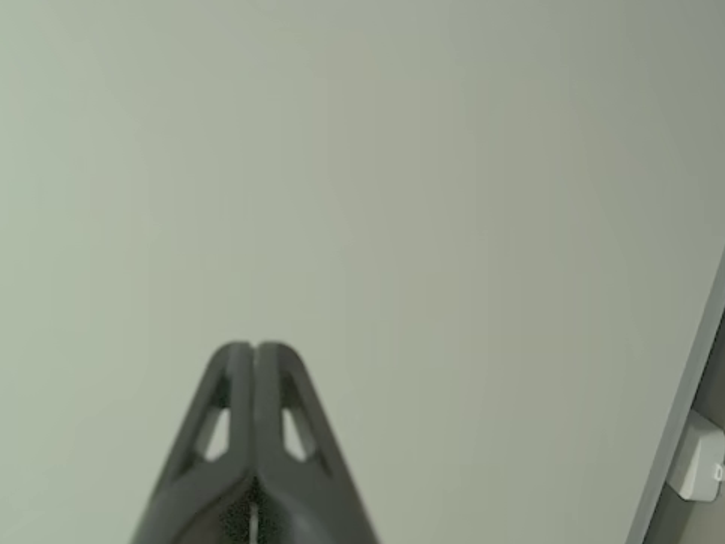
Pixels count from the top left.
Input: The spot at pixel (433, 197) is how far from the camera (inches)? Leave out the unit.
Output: 28.9
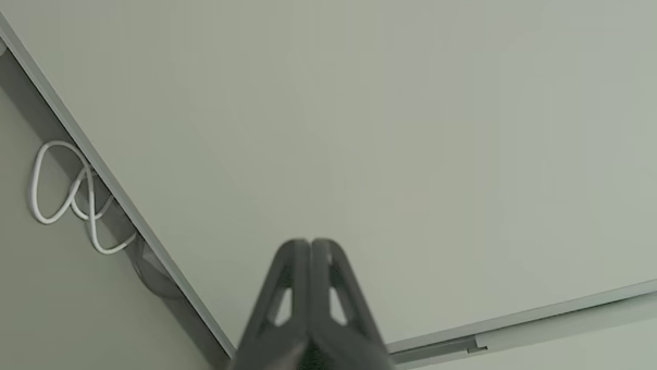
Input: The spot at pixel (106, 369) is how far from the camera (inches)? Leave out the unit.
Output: 29.1
